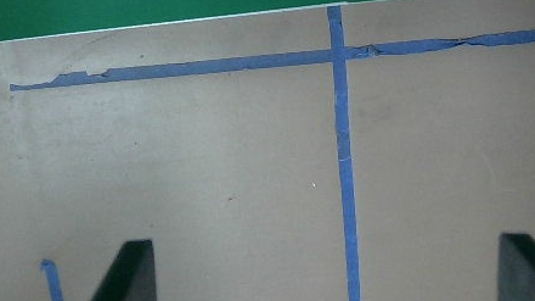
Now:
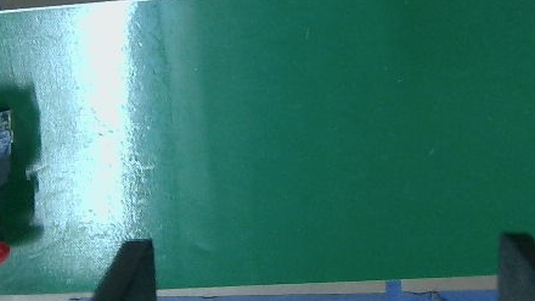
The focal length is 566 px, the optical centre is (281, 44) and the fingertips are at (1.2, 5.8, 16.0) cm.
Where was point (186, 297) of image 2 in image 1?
[164, 65]
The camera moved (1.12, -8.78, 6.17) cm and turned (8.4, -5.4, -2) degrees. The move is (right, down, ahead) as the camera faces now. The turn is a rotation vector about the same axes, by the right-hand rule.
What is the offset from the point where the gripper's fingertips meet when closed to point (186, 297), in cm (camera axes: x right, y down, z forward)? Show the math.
In image 1: (164, 65)
Lens distortion: small
Without the rotation = (164, 65) rotated by (-8.4, 5.4, 2) degrees = (215, 145)
Shift in y = 145 - 297 = -152 px
Pixels from centre = 145 - 44 = 101 px
Depth = (focal length * move down - pixels from centre * move ahead) / shift = (566 * (-8.78) - 101 * 6.17) / (-152) = (-4969.48 - 623.17) / (-152) = -5592.65 / (-152) = 36.8 cm
Right of the camera = (x - centre x) * depth / focal length = (186 - 281) * 36.8 / 566 = -6.2 cm
Down from the camera = (y - centre y) * depth / focal length = (297 - 44) * 36.8 / 566 = 16.4 cm
Offset = (right, down, depth) - fingertips = (-6.2, 16.4, 36.8) - (1.2, 5.8, 16.0) = (-7.4, 10.6, 20.8) cm
Between the fingers? no
